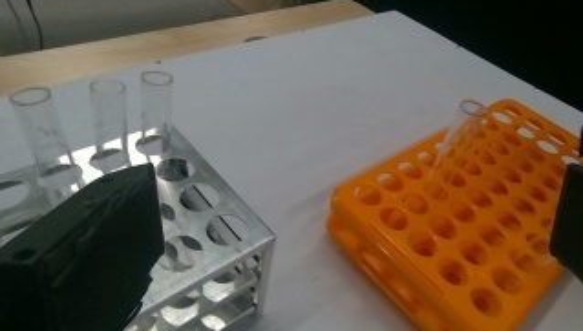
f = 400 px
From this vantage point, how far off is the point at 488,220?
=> Approximately 0.245 metres.
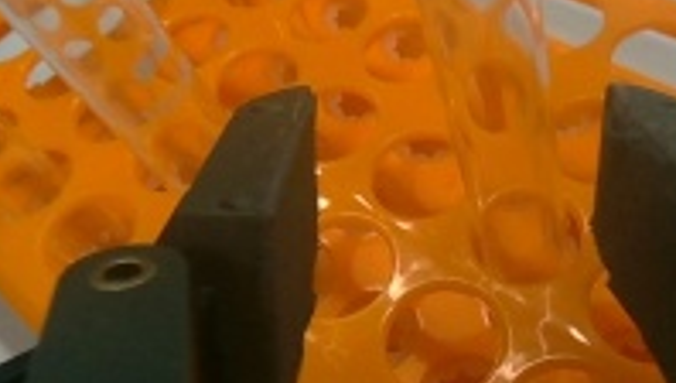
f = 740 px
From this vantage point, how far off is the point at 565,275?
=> Approximately 0.116 metres.
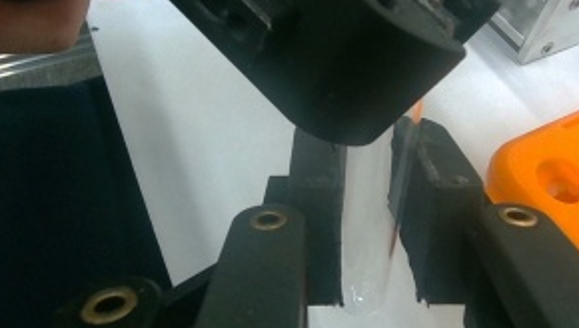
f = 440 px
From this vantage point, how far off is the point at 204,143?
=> Approximately 0.209 metres.
